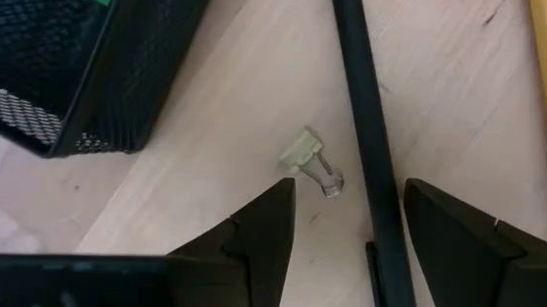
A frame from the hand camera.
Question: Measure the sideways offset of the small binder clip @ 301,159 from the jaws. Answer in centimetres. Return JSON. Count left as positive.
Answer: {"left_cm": 1.4}

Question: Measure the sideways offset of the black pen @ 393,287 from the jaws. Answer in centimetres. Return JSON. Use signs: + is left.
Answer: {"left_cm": -1.8}

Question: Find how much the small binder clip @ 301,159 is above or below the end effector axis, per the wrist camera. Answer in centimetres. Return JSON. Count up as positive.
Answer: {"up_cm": 0.9}

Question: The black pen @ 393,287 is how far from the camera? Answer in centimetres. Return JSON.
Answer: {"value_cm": 10.8}

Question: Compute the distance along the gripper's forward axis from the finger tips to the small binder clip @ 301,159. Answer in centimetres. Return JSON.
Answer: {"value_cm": 0.7}

